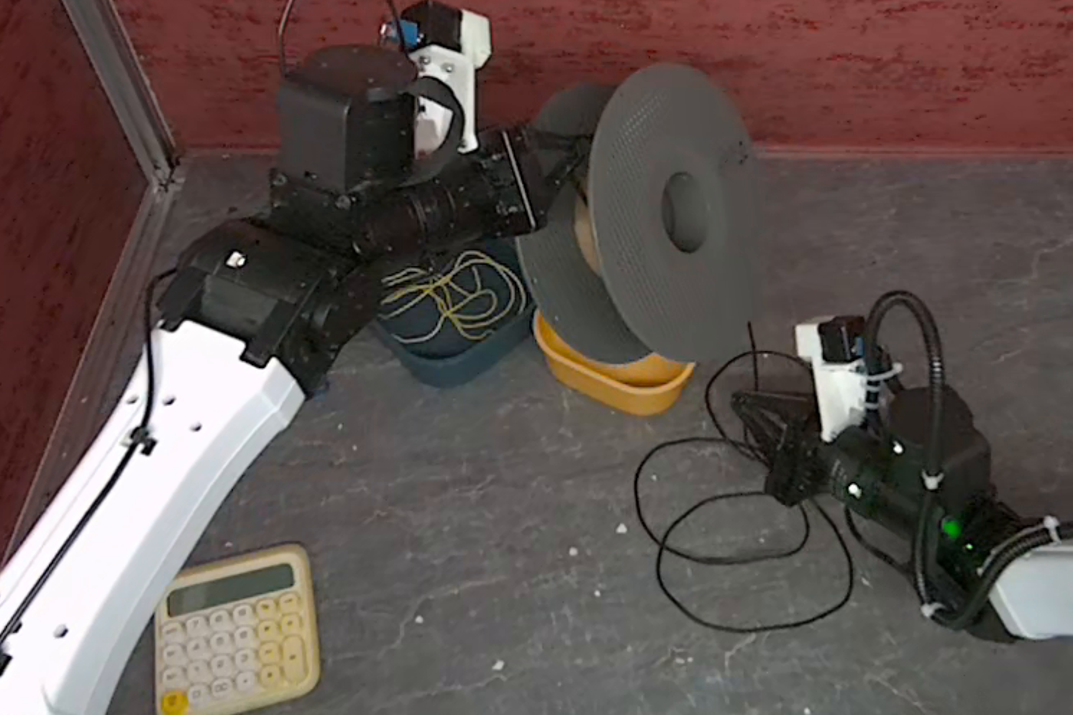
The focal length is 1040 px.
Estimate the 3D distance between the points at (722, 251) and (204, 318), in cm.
36.0
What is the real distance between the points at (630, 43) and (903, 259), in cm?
38.4
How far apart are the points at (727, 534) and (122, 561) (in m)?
0.612
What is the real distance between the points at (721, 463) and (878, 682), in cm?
23.2
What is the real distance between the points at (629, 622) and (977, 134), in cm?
71.5
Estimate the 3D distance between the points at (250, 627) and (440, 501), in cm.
19.1
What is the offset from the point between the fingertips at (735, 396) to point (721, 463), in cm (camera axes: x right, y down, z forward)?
-0.2, 7.8, 10.0
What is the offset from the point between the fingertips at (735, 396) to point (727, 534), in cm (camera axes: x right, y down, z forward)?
-0.1, 13.3, 5.6
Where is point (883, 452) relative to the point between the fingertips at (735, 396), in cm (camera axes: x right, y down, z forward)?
8.8, 2.0, -14.9
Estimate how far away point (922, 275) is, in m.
1.144
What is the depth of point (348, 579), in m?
0.919
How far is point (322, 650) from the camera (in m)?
0.868
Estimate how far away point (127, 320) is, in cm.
112.3
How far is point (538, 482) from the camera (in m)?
0.978
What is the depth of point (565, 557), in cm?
92.9
